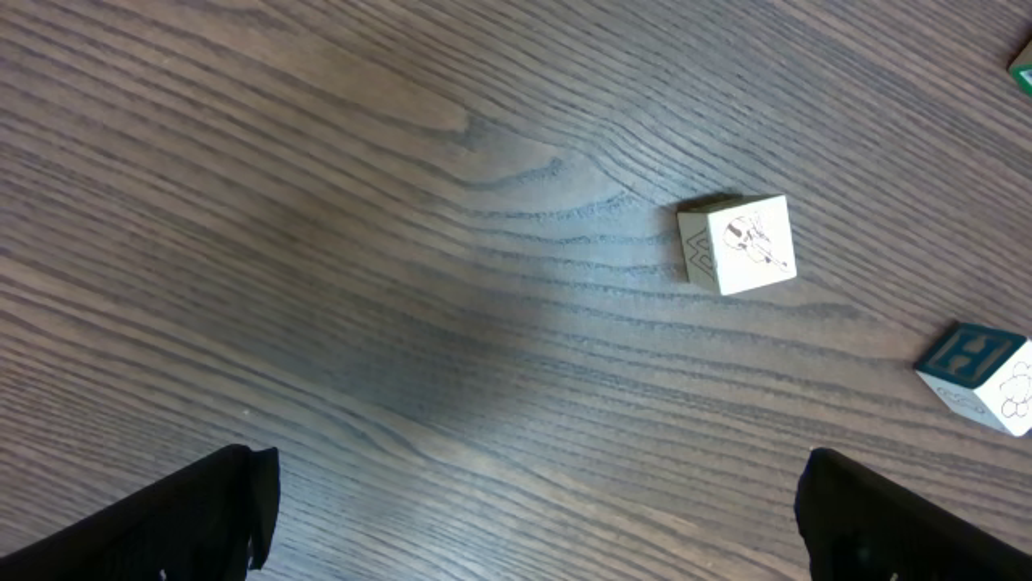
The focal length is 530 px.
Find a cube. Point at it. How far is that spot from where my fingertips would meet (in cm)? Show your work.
Where the fingertips would meet: pixel (512, 477), depth ≈ 9.5 cm
Cube: pixel (973, 368), depth ≈ 21.7 cm
Forward = object depth − fingertip depth = 21.7 − 9.5 = 12.2 cm
Right of the fingertips ≈ 19.1 cm
Down from the fingertips ≈ -0.1 cm
Distance = √(forward² + right² + down²) = √(12.2² + 19.1² + (-0.1)²) = 22.7 cm
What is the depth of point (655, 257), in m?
0.217
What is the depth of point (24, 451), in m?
0.204
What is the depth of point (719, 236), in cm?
18.7
